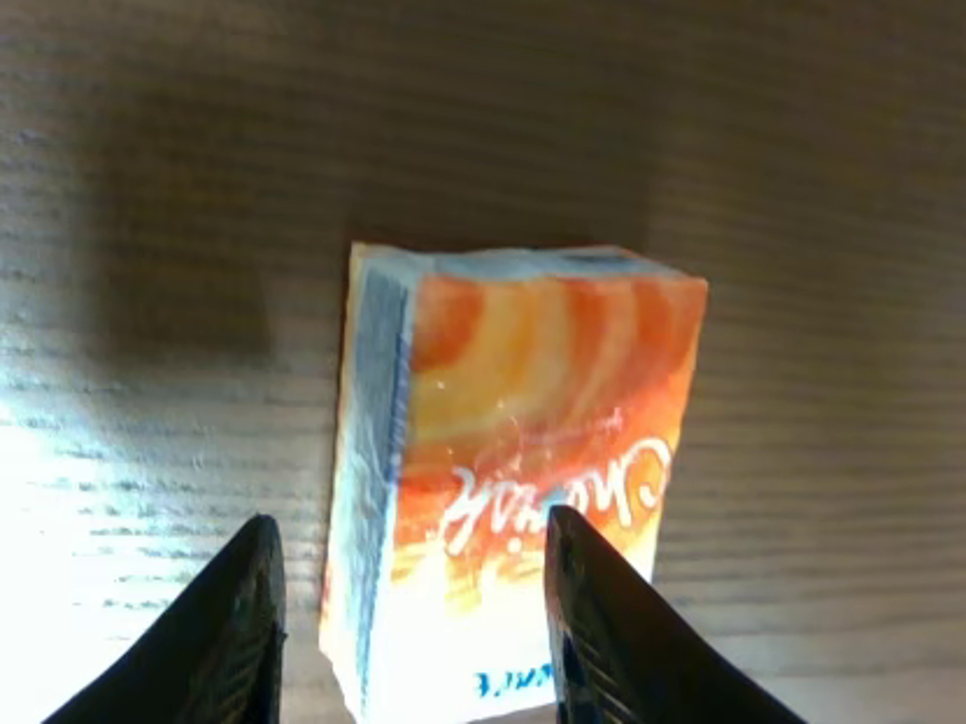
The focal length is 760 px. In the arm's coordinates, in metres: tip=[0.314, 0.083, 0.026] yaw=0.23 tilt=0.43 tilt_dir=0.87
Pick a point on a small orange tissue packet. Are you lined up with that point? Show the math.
Small orange tissue packet: at (517, 350)
Spot straight below the gripper: (374, 541)
Error right in the picture: about 0.020 m
Error up in the picture: about 0.026 m
Picture right, in the arm's axes = (cos(yaw), sin(yaw)) = (cos(0.23), sin(0.23)) = (0.974, 0.228)
Picture up, in the arm's axes = (-sin(yaw), cos(yaw)) = (-0.228, 0.974)
Move = error right * picture right + error up * picture up = 0.020 * (0.974, 0.228) + 0.026 * (-0.228, 0.974) = (0.014, 0.030) m
Goal = tip + move = (0.314, 0.083) + (0.014, 0.030) = (0.328, 0.113) m
Distance to move = sqrt(0.014^2 + 0.030^2) = 0.033 m
Lined up (within 0.02 m)? 0.033 >= 0.02, so no
